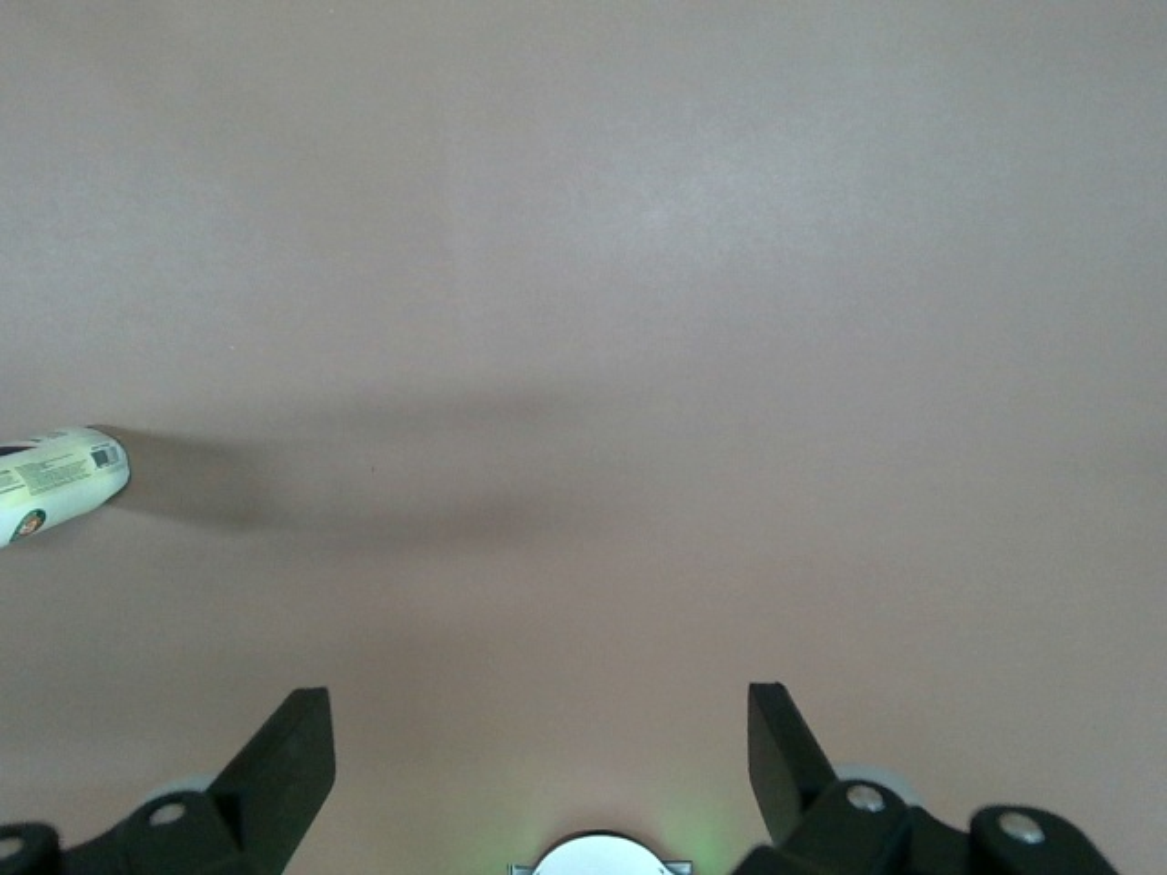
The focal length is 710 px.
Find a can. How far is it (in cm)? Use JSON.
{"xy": [61, 485], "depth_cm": 54.5}
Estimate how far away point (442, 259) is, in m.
0.586
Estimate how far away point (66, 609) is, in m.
0.661
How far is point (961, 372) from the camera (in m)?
0.599
